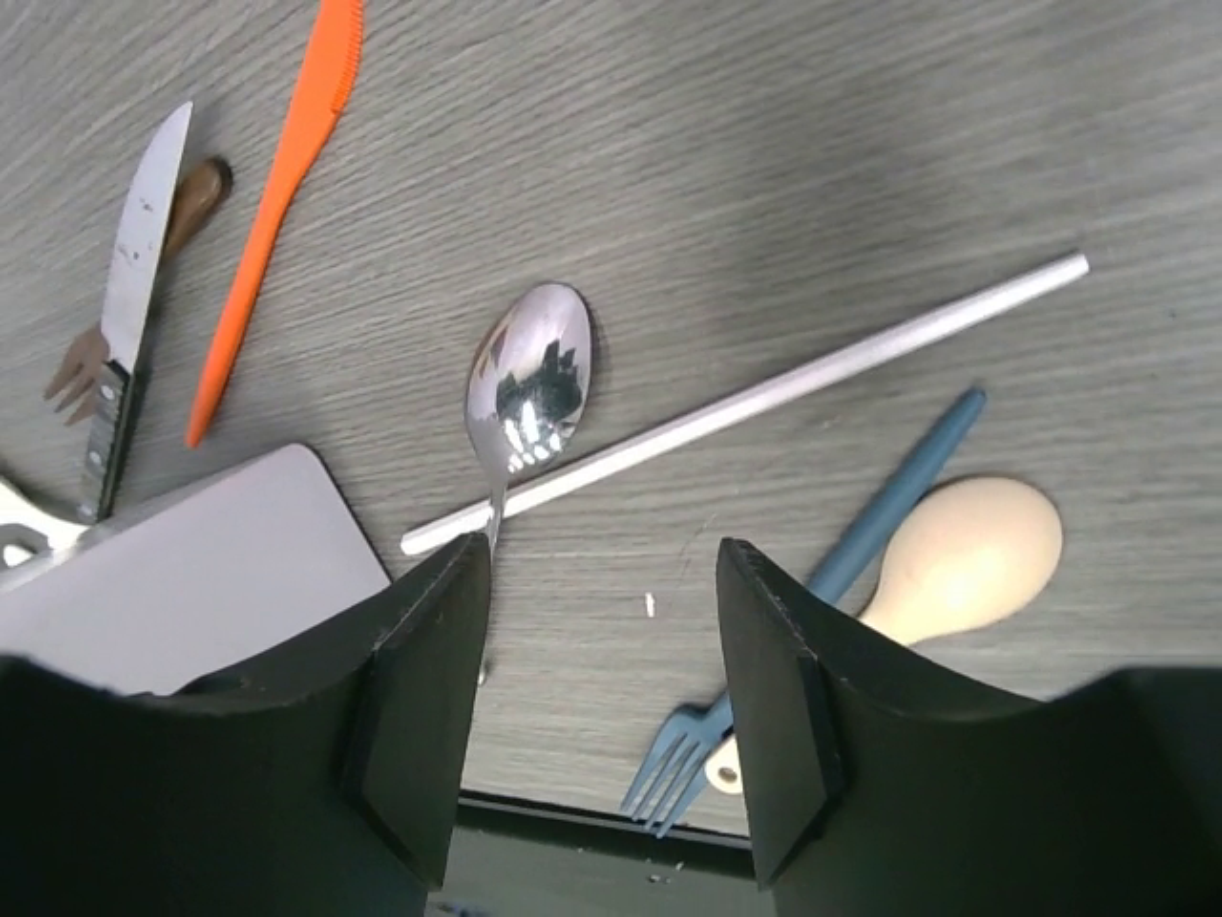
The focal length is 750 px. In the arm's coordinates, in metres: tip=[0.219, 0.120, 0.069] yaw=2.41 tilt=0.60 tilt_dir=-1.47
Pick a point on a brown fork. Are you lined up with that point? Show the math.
Brown fork: at (201, 191)
Where the gripper would land if it went straight down: (699, 441)
Error right in the picture ≈ -0.157 m
Error up in the picture ≈ 0.052 m
Picture right, in the arm's axes = (cos(yaw), sin(yaw)) = (cos(2.41), sin(2.41)) = (-0.744, 0.668)
Picture up, in the arm's axes = (-sin(yaw), cos(yaw)) = (-0.668, -0.744)
Move = error right × picture right + error up × picture up = -0.157 × (-0.744, 0.668) + 0.052 × (-0.668, -0.744) = (0.082, -0.144) m
New position = tip + move = (0.219, 0.120) + (0.082, -0.144) = (0.301, -0.024) m
Length of the move = √(0.082² + (-0.144)²) = 0.166 m
Lined up (within 0.02 m)? 0.166 ≥ 0.02, so no
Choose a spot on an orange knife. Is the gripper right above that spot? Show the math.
Orange knife: at (333, 52)
Where the gripper would land if it went straight down: (699, 441)
Error right in the picture ≈ -0.103 m
Error up in the picture ≈ 0.089 m
Picture right, in the arm's axes = (cos(yaw), sin(yaw)) = (cos(2.41), sin(2.41)) = (-0.744, 0.668)
Picture up, in the arm's axes = (-sin(yaw), cos(yaw)) = (-0.668, -0.744)
Move = error right × picture right + error up × picture up = -0.103 × (-0.744, 0.668) + 0.089 × (-0.668, -0.744) = (0.017, -0.135) m
New position = tip + move = (0.219, 0.120) + (0.017, -0.135) = (0.236, -0.015) m
Length of the move = √(0.017² + (-0.135)²) = 0.136 m
Lined up (within 0.02 m)? 0.136 ≥ 0.02, so no
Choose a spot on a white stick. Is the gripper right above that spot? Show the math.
White stick: at (957, 316)
Where the gripper would land if it went straight down: (699, 441)
Error right in the picture ≈ 0.053 m
Error up in the picture ≈ 0.041 m
Picture right, in the arm's axes = (cos(yaw), sin(yaw)) = (cos(2.41), sin(2.41)) = (-0.744, 0.668)
Picture up, in the arm's axes = (-sin(yaw), cos(yaw)) = (-0.668, -0.744)
Move = error right × picture right + error up × picture up = 0.053 × (-0.744, 0.668) + 0.041 × (-0.668, -0.744) = (-0.067, 0.005) m
New position = tip + move = (0.219, 0.120) + (-0.067, 0.005) = (0.152, 0.125) m
Length of the move = √((-0.067)² + 0.005²) = 0.067 m
Lined up (within 0.02 m)? 0.067 ≥ 0.02, so no
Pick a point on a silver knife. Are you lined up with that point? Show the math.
Silver knife: at (149, 195)
Where the gripper would land if it went straight down: (699, 441)
Error right in the picture ≈ -0.174 m
Error up in the picture ≈ 0.051 m
Picture right, in the arm's axes = (cos(yaw), sin(yaw)) = (cos(2.41), sin(2.41)) = (-0.744, 0.668)
Picture up, in the arm's axes = (-sin(yaw), cos(yaw)) = (-0.668, -0.744)
Move = error right × picture right + error up × picture up = -0.174 × (-0.744, 0.668) + 0.051 × (-0.668, -0.744) = (0.095, -0.154) m
New position = tip + move = (0.219, 0.120) + (0.095, -0.154) = (0.314, -0.034) m
Length of the move = √(0.095² + (-0.154)²) = 0.181 m
Lined up (within 0.02 m)? 0.181 ≥ 0.02, so no
